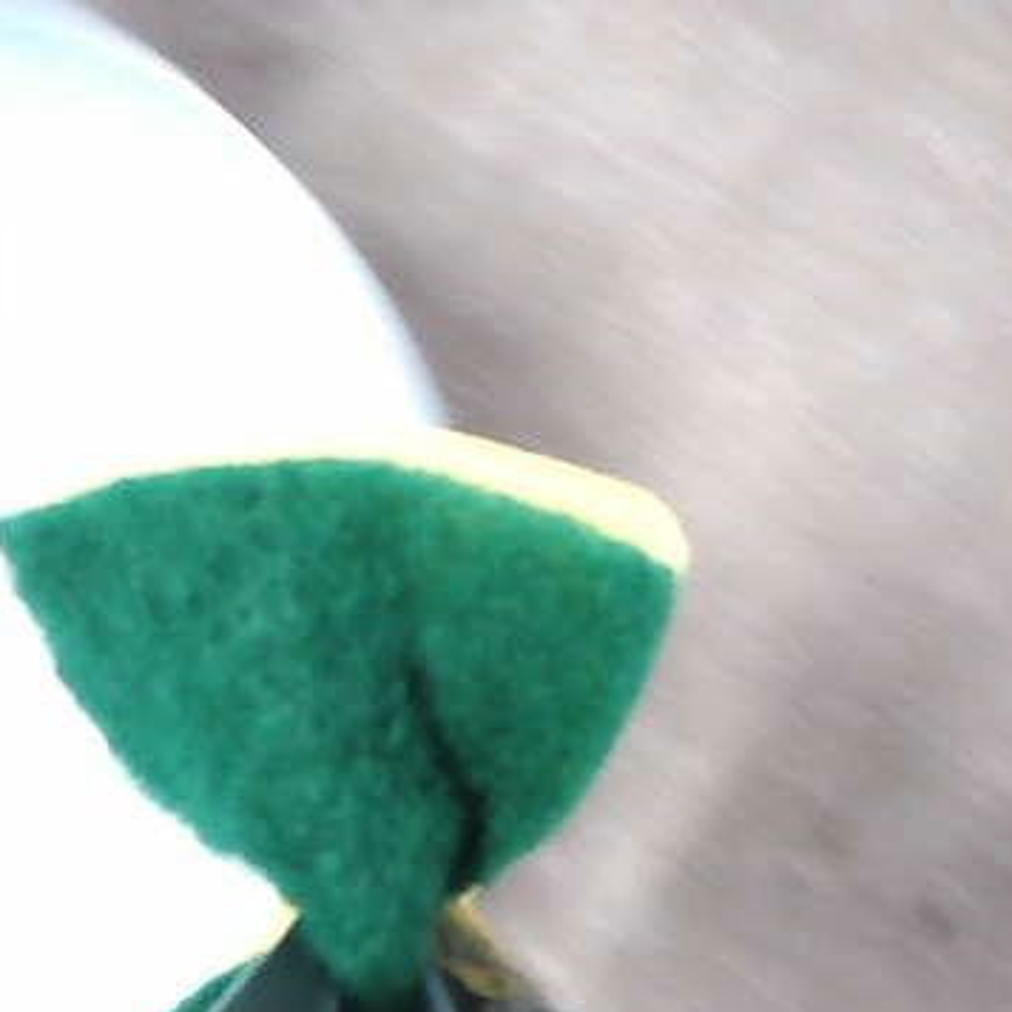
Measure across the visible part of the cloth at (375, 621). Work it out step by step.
Actual span ~ 4.5 cm
Endpoints: (215, 464), (570, 813)
Span in pixels = sqrt((570 - 215)**2 + (813 - 464)**2) = 498 px
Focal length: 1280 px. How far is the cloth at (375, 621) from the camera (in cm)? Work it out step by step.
Distance = focal length * actual span / span in pixels = 1280 * 4.5 / 498 = 11.6 cm
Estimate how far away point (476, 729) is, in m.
0.114
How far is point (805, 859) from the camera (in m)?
0.254
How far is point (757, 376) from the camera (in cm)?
28.7
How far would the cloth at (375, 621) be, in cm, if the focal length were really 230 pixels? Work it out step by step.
Distance = focal length * actual span / span in pixels = 230 * 4.5 / 498 = 2.1 cm
